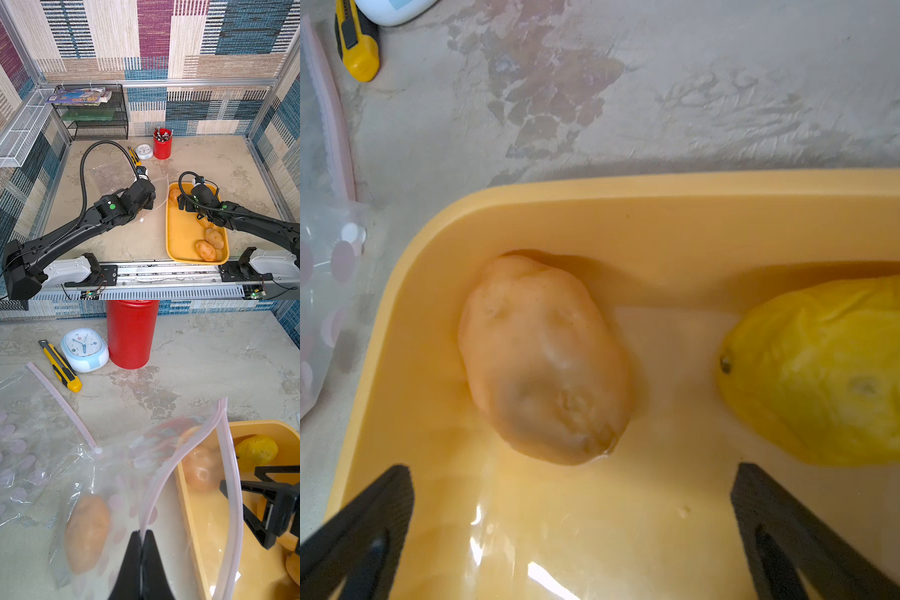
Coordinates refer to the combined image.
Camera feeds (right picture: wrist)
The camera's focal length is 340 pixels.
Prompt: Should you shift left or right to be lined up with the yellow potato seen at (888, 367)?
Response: right

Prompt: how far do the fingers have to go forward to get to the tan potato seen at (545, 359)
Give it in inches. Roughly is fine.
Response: 2 inches

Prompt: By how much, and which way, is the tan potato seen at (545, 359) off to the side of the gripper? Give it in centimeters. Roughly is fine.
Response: left by 1 centimeter

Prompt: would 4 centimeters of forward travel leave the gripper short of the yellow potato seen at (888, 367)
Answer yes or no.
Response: no

